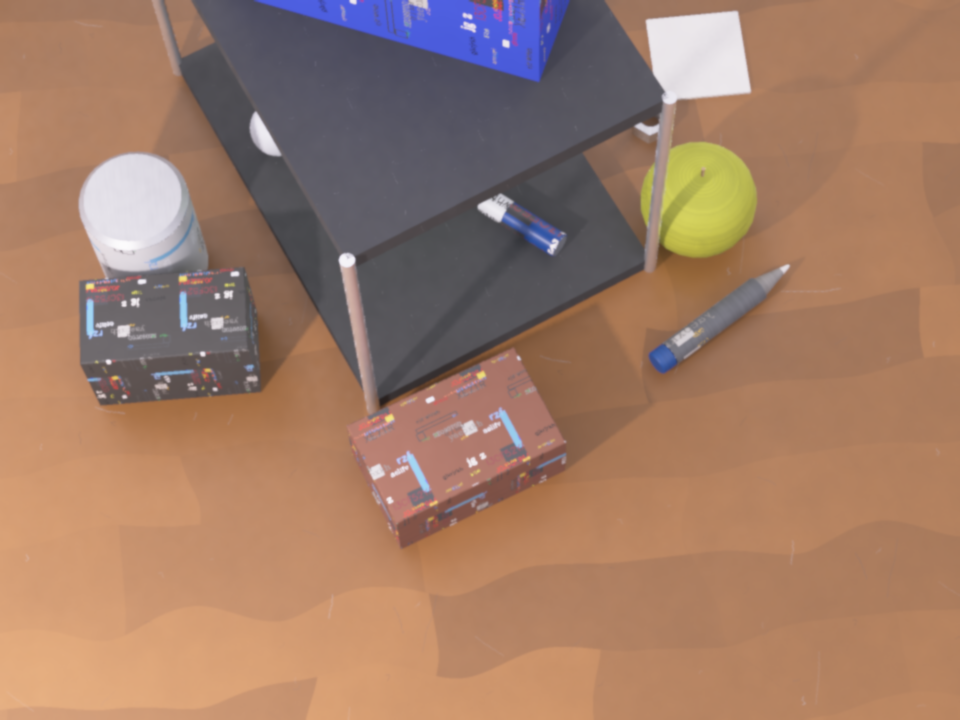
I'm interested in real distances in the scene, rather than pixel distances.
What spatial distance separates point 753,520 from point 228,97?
0.493 meters

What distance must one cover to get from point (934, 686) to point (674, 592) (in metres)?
0.182

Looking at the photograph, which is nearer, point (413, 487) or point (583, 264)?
point (413, 487)

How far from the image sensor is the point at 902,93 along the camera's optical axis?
165.2cm

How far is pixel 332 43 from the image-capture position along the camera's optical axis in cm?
139.2

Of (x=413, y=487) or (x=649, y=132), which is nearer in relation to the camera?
(x=413, y=487)

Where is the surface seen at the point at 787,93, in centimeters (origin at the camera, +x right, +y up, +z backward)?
(22.7, 19.7, -165.4)

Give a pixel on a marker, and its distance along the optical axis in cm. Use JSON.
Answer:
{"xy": [714, 320], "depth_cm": 156.6}

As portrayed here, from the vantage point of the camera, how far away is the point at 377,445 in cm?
149.3

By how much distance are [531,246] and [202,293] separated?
241 millimetres

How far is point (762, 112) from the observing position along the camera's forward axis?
164.8cm

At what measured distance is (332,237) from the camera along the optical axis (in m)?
1.346

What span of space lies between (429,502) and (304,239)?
237 mm

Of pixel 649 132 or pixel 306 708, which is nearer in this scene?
pixel 306 708

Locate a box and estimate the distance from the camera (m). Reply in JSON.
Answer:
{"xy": [169, 336], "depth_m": 1.504}

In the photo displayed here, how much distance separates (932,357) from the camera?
1.571 metres

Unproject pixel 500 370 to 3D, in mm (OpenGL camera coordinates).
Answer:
(14, -7, -1512)

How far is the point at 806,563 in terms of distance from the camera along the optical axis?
4.973 ft

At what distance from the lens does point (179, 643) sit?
150.4cm
